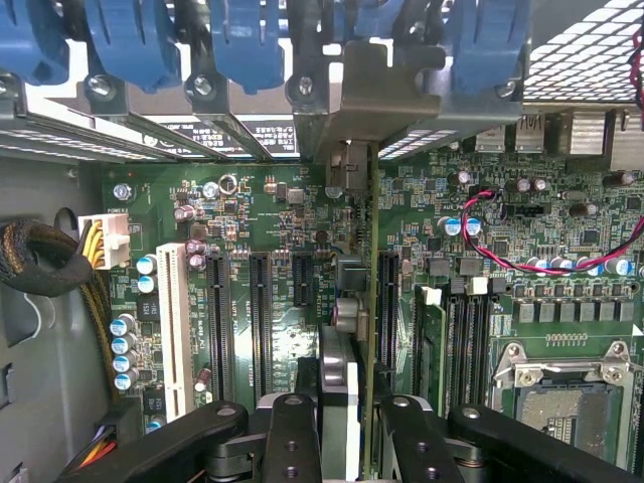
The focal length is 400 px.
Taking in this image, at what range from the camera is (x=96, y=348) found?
192mm

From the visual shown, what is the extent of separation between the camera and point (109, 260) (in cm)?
16.9

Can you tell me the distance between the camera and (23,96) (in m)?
0.08

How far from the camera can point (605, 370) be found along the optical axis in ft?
0.67

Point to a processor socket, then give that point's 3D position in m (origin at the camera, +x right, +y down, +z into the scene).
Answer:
[564, 403], at (0.128, 0.083, 0.206)

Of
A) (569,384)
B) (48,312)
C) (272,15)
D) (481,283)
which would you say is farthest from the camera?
(569,384)

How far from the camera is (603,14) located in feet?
0.26

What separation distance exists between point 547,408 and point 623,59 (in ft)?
0.57

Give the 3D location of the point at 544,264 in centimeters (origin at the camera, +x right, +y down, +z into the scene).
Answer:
(11.2, 0.9, 19.7)

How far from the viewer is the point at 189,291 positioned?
19.3 cm

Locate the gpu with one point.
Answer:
(368,301)

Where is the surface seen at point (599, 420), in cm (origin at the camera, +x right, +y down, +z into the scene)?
(14.8, 9.3, 20.9)

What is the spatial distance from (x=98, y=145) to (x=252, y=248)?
84mm

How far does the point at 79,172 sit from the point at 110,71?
0.13 meters

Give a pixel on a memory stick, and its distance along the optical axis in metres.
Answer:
[432,341], 0.185 metres

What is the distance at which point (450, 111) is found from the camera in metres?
0.08

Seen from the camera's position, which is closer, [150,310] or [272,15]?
[272,15]

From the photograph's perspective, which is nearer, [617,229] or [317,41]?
[317,41]

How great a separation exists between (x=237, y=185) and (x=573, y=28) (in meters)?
0.14

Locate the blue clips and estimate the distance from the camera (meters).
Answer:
(247, 41), 0.066 meters

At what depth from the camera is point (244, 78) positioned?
0.07 meters
